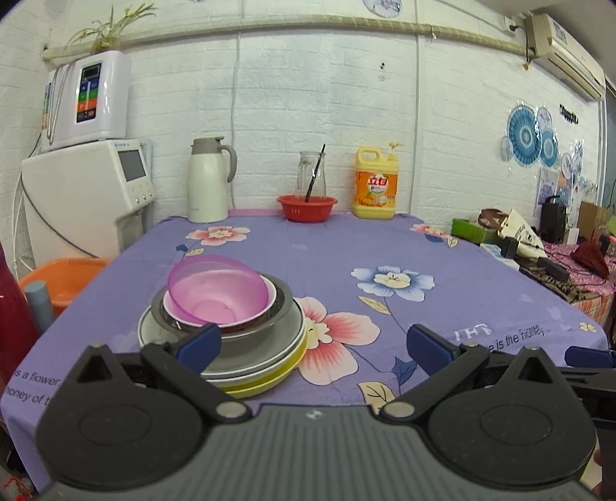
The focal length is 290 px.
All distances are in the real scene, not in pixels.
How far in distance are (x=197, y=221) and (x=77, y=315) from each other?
52.1 cm

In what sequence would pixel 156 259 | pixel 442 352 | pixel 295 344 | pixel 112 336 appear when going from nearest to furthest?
pixel 442 352, pixel 295 344, pixel 112 336, pixel 156 259

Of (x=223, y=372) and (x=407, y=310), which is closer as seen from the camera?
(x=223, y=372)

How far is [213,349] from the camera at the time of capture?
4.80 inches

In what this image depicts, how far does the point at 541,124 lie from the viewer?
1.021 m

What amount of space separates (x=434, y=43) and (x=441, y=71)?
0.124 meters

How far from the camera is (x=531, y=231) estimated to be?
92.9 cm

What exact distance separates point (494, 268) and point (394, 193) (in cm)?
44.3

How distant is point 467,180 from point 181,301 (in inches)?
45.22

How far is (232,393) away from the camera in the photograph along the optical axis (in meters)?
0.199

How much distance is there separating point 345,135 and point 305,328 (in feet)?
2.613

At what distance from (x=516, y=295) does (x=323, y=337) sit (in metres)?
0.350

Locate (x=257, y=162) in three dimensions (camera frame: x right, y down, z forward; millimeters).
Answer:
(-193, -301, 878)

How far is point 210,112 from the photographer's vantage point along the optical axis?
78.8cm

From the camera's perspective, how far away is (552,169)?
111.7 cm

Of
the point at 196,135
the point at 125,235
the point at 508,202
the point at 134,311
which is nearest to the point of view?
the point at 134,311

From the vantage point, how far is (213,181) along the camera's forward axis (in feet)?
2.461

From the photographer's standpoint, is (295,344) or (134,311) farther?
(134,311)

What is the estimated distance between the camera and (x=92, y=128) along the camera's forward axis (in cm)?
54.0

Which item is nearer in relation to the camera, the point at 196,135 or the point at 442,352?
the point at 442,352

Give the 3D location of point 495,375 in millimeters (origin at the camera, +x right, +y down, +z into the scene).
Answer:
(61, 41, 79)

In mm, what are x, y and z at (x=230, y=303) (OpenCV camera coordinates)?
(-89, 48, 281)

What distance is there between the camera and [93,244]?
2.061 feet
